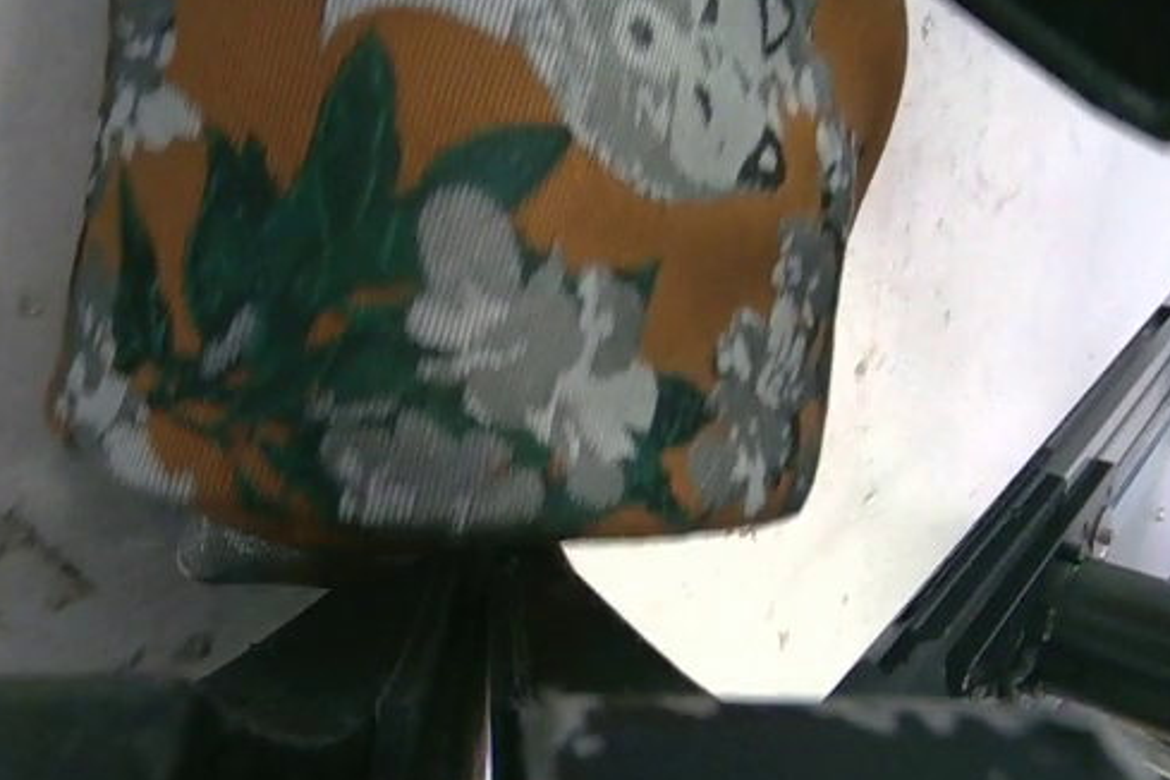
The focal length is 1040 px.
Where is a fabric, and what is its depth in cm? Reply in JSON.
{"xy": [503, 65], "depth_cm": 7.2}
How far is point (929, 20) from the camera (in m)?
0.24
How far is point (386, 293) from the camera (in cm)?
7.4
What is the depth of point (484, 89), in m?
0.07
